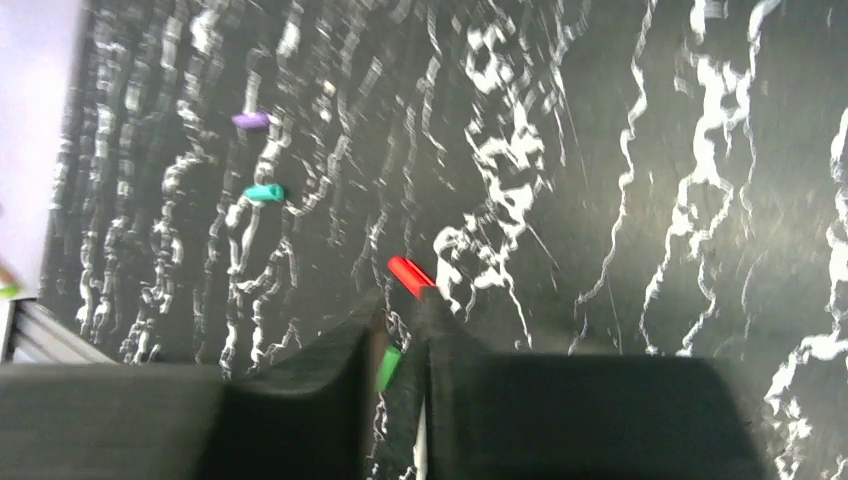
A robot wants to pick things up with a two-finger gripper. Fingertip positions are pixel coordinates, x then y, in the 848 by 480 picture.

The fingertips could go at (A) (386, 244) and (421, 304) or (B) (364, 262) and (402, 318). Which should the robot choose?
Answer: A

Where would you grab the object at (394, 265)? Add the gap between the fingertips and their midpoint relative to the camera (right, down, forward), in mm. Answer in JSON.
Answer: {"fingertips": [[383, 247], [430, 294]], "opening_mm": 49, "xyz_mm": [-12, 18, 298]}

